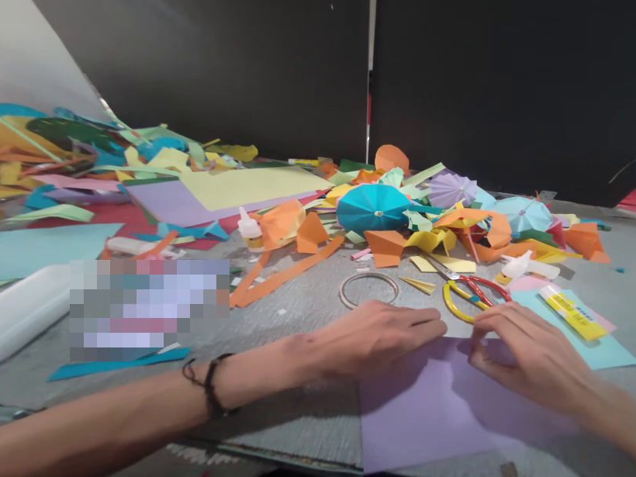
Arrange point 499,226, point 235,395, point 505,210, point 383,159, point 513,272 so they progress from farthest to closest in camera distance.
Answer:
point 383,159, point 505,210, point 499,226, point 513,272, point 235,395

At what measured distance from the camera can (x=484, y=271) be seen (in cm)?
37.4

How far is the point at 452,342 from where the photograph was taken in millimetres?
252

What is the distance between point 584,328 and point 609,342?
48 millimetres

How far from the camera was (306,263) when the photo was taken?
0.438 metres

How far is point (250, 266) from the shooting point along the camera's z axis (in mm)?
442

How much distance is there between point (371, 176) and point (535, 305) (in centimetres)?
47.5

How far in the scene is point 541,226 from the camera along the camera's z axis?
16.75 inches

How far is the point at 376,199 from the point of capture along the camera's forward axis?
1.453 feet

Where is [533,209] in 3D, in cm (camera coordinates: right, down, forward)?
(45.2, -8.9, 43.7)

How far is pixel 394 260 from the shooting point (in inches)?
16.33

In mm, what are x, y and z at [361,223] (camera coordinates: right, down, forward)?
(77, -35, 452)

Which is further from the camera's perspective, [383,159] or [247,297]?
[383,159]

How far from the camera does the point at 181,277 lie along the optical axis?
398 mm

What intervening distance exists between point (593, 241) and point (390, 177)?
46.9cm

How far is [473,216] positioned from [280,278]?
1.117 ft

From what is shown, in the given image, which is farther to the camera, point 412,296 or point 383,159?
point 383,159

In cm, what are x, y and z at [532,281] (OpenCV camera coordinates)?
(35.5, 9.6, 33.6)

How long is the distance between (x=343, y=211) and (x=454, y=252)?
0.757 feet

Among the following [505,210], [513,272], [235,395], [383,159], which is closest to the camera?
[235,395]

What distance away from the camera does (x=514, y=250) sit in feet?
1.275

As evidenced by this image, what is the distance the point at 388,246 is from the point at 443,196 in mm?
213
